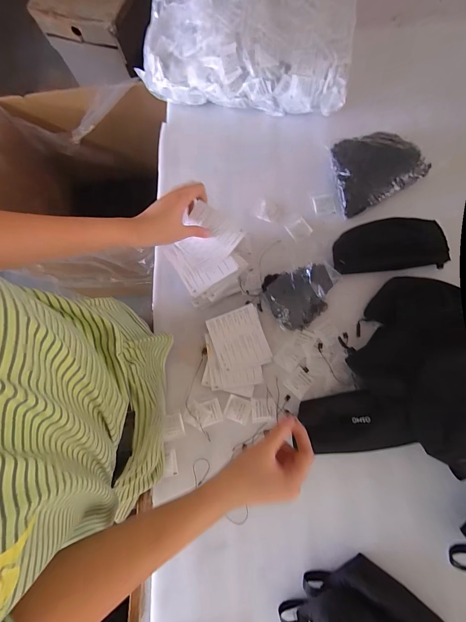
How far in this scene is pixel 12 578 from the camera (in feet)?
0.56

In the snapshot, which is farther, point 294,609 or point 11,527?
point 294,609

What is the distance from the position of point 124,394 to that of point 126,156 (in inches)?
43.75

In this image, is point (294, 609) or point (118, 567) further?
point (294, 609)

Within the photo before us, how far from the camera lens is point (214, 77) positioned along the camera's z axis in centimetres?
54.9

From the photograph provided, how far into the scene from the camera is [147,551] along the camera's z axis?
0.890 feet

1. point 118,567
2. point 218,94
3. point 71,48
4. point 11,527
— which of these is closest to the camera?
point 11,527

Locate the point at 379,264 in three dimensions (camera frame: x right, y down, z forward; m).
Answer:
(0.255, -0.080, 0.496)

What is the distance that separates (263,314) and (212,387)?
156 millimetres

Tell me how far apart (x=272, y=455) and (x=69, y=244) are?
1.187ft

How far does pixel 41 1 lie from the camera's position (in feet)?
3.71

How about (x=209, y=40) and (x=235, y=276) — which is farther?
(x=209, y=40)

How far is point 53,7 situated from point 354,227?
1511 mm

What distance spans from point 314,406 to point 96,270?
2.698 feet

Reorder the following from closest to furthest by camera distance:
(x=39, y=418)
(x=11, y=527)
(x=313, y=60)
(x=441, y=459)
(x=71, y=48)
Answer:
1. (x=11, y=527)
2. (x=39, y=418)
3. (x=441, y=459)
4. (x=313, y=60)
5. (x=71, y=48)

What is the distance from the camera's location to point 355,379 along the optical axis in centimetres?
47.5

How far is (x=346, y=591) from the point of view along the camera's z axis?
400mm

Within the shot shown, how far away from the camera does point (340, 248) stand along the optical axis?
501 millimetres

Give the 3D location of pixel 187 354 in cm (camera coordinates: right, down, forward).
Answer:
(-8.2, 7.8, 51.3)

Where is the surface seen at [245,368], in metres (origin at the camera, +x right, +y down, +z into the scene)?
(0.021, 0.098, 0.491)

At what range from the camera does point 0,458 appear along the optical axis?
173 millimetres

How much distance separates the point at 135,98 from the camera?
0.91 m

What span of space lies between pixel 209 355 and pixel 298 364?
15.6 centimetres
